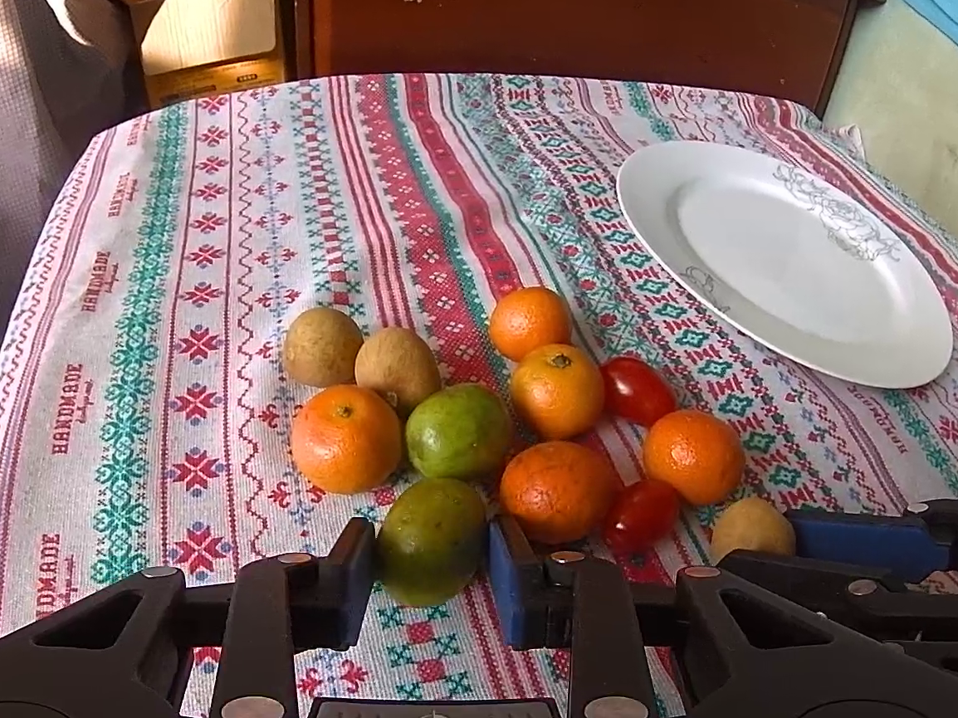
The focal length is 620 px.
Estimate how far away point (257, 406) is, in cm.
20.1
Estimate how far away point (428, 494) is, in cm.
15.4
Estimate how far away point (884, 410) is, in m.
0.220
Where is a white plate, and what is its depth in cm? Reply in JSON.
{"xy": [764, 241], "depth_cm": 29.4}
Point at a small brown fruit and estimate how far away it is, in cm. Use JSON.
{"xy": [321, 343], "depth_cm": 19.4}
